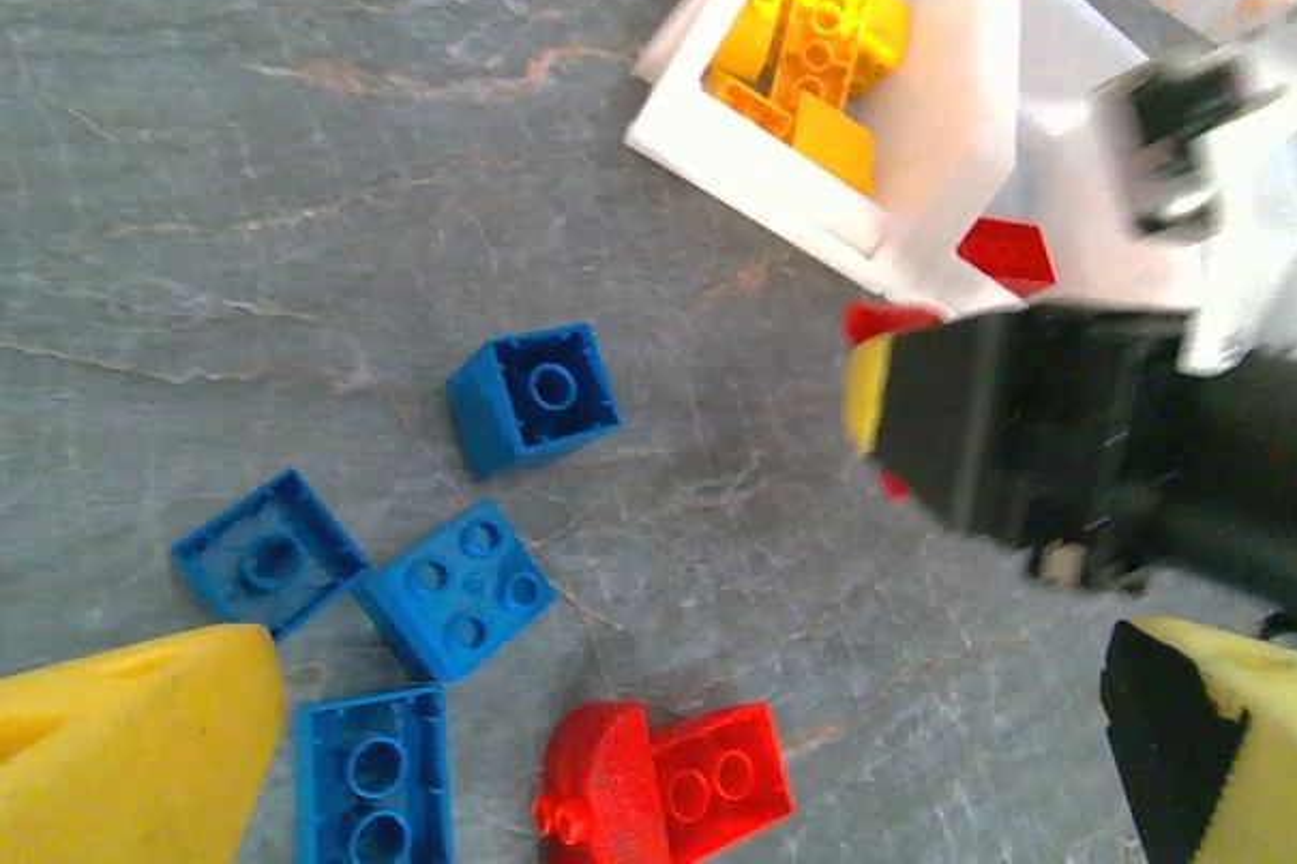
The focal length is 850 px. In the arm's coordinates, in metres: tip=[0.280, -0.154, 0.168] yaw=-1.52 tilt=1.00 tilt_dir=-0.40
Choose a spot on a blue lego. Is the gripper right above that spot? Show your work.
Blue lego: pixel (273, 558)
Spot straight below the gripper: (371, 691)
Error right in the image: about -0.027 m
Error up in the image: about 0.029 m
Image right, in the arm's axes = (cos(yaw), sin(yaw)) = (cos(-1.52), sin(-1.52)) = (0.051, -0.999)
Image up, in the arm's axes = (-sin(yaw), cos(yaw)) = (0.999, 0.051)
Move = error right * image right + error up * image up = -0.027 * (0.051, -0.999) + 0.029 * (0.999, 0.051) = (0.028, 0.028) m
Target = tip + move = (0.280, -0.154) + (0.028, 0.028) = (0.308, -0.126) m
Length of the move = sqrt(0.028^2 + 0.028^2) = 0.040 m
Lined up (within 0.02 m)? 0.040 >= 0.02, so no
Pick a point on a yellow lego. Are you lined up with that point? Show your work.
Yellow lego: pixel (826, 136)
Spot straight below the gripper: (371, 691)
Error right in the image: about 0.144 m
Error up in the image: about 0.207 m
Image right, in the arm's axes = (cos(yaw), sin(yaw)) = (cos(-1.52), sin(-1.52)) = (0.051, -0.999)
Image up, in the arm's axes = (-sin(yaw), cos(yaw)) = (0.999, 0.051)
Move = error right * image right + error up * image up = 0.144 * (0.051, -0.999) + 0.207 * (0.999, 0.051) = (0.214, -0.133) m
Target = tip + move = (0.280, -0.154) + (0.214, -0.133) = (0.494, -0.287) m
Length of the move = sqrt(0.214^2 + (-0.133)^2) = 0.252 m
Lined up (within 0.02 m)? 0.252 >= 0.02, so no
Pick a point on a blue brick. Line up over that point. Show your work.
Blue brick: pixel (464, 590)
Spot straight below the gripper: (371, 691)
Error right in the image: about 0.014 m
Error up in the image: about 0.022 m
Image right, in the arm's axes = (cos(yaw), sin(yaw)) = (cos(-1.52), sin(-1.52)) = (0.051, -0.999)
Image up, in the arm's axes = (-sin(yaw), cos(yaw)) = (0.999, 0.051)
Move = error right * image right + error up * image up = 0.014 * (0.051, -0.999) + 0.022 * (0.999, 0.051) = (0.023, -0.013) m
Target = tip + move = (0.280, -0.154) + (0.023, -0.013) = (0.303, -0.167) m
Length of the move = sqrt(0.023^2 + (-0.013)^2) = 0.026 m
Lined up to begin with (within 0.02 m)? 0.026 >= 0.02, so no
